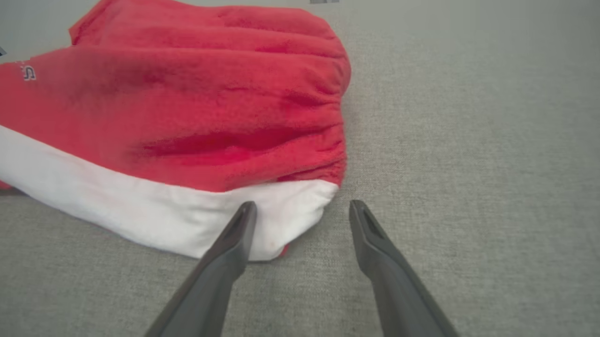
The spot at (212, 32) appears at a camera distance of 10.6 cm.
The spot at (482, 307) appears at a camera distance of 7.8 cm.
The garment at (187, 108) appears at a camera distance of 9.7 cm.
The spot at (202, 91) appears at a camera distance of 9.6 cm.
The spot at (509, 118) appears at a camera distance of 12.7 cm.
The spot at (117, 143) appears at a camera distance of 10.6 cm.
